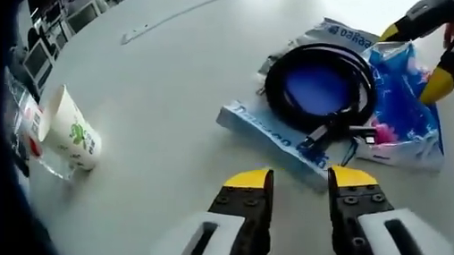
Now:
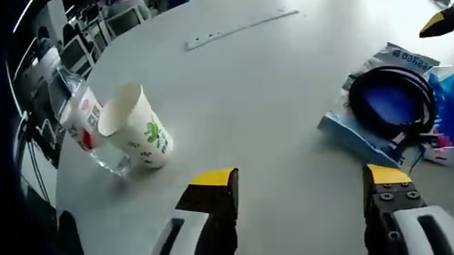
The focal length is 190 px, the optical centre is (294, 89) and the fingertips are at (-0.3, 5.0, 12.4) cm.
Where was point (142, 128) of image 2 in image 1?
[67, 131]
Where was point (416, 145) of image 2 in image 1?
[346, 140]
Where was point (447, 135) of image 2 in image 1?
[391, 126]
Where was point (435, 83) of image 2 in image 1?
[379, 62]
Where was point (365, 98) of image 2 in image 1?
[285, 83]
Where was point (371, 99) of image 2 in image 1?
[292, 84]
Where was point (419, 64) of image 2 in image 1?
[360, 42]
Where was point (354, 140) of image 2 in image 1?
[257, 137]
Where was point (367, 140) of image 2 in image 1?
[277, 136]
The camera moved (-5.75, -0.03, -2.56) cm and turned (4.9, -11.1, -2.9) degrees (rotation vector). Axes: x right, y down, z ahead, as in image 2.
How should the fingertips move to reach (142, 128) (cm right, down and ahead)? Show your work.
Same point in image 1: (67, 131)
Lens distortion: too large to triangulate
Estimated depth ≈ 13.3 cm
Right of the camera ≈ -14.4 cm
Down from the camera ≈ 3.7 cm
Offset = (right, down, depth) - fingertips = (-14.4, 3.7, 13.3) - (-0.3, 5.0, 12.4) = (-14.1, -1.3, 0.9) cm
Between the fingers? no
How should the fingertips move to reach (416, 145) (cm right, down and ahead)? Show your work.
Same point in image 1: (346, 140)
Lens distortion: too large to triangulate
Estimated depth ≈ 16.3 cm
Right of the camera ≈ 12.7 cm
Down from the camera ≈ 5.9 cm
Offset = (right, down, depth) - fingertips = (12.7, 5.9, 16.3) - (-0.3, 5.0, 12.4) = (13.0, 0.9, 3.9) cm
Between the fingers? no
